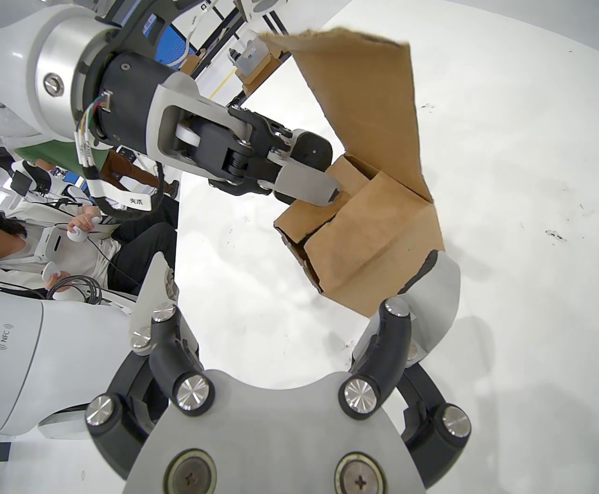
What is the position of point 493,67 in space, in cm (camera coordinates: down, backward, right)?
(-17.8, -19.4, 21.1)

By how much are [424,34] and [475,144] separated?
0.667 ft

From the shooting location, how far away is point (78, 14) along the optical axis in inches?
4.37

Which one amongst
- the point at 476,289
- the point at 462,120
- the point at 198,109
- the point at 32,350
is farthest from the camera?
the point at 32,350

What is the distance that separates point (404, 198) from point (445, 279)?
0.05m

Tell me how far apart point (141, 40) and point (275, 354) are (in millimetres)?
275

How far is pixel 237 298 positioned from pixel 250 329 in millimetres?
49

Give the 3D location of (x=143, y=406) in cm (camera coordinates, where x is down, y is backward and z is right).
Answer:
(5.0, -6.9, -4.3)

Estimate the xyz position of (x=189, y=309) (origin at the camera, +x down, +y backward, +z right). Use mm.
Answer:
(104, -362, -151)

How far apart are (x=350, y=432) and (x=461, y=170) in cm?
22.3

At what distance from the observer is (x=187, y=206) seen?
518 millimetres

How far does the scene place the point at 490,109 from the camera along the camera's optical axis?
185 mm

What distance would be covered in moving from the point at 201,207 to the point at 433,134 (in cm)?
41.4

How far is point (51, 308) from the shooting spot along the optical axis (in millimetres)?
366

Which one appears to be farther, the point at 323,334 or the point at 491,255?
the point at 323,334

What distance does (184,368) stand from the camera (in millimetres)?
68

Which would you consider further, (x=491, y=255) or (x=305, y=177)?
(x=491, y=255)

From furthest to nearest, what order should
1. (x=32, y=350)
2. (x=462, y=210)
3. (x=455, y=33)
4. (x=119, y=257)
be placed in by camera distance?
(x=119, y=257)
(x=32, y=350)
(x=455, y=33)
(x=462, y=210)

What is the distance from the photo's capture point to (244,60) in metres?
1.18

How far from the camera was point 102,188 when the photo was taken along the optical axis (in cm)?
11.9

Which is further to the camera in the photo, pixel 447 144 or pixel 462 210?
pixel 447 144

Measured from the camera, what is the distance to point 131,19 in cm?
11.9

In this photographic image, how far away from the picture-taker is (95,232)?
3.247ft
